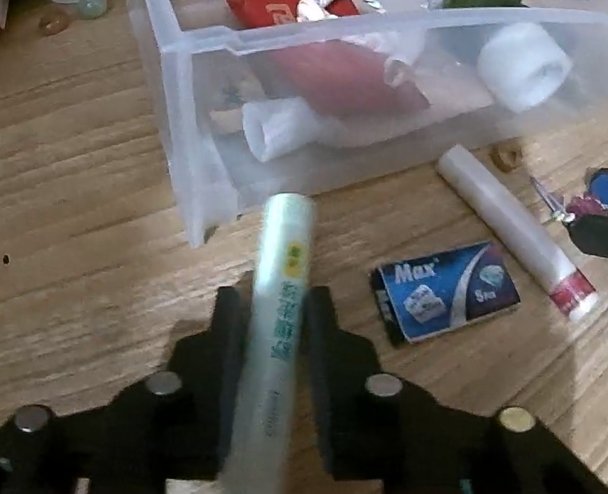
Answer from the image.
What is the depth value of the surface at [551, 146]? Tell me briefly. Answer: Approximately 193mm.
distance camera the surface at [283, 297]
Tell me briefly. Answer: Maybe 122mm.
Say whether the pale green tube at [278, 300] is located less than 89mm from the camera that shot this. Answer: No
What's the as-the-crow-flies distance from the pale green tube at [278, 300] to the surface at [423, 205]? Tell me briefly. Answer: About 75mm, straight-line.
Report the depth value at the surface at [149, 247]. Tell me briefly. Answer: Approximately 140mm.
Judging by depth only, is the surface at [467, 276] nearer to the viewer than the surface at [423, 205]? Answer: Yes
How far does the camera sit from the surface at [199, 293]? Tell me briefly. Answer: Estimated at 134mm.
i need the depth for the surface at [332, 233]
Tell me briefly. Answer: Looks like 152mm.
